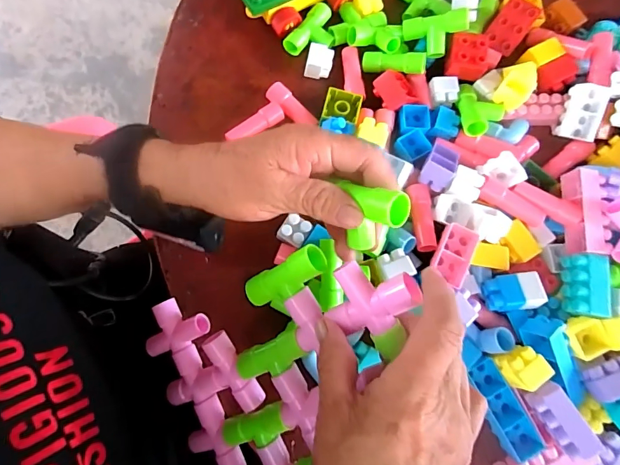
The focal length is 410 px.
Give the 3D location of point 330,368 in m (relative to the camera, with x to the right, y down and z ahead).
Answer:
(0.010, 0.071, 0.225)

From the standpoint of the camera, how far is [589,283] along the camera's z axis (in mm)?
331

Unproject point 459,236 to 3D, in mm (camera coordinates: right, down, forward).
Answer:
(119, 2, 342)

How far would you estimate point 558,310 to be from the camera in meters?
0.346

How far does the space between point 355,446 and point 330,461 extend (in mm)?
15

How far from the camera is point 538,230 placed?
355 millimetres

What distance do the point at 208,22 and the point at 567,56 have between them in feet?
1.129

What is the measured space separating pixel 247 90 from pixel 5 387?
0.989ft

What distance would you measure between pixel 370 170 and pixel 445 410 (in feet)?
0.405

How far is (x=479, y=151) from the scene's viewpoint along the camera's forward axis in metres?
0.372

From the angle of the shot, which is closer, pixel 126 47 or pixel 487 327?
pixel 487 327

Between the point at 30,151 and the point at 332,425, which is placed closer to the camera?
the point at 332,425

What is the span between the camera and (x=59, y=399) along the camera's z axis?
0.212 meters

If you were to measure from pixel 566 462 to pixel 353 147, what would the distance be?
11.13 inches

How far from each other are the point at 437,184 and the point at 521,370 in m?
0.149

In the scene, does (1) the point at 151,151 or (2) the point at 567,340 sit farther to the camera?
(2) the point at 567,340

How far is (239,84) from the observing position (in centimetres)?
38.2

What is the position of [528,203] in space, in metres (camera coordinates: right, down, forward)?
(0.179, -0.025, 0.350)

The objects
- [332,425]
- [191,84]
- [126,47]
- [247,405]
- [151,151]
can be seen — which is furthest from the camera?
[126,47]

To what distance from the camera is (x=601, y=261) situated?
0.334 m

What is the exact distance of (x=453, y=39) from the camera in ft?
1.211

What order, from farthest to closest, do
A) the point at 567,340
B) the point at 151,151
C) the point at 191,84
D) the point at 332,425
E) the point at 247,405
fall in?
1. the point at 191,84
2. the point at 567,340
3. the point at 247,405
4. the point at 151,151
5. the point at 332,425

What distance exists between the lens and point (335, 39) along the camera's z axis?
38.8 cm
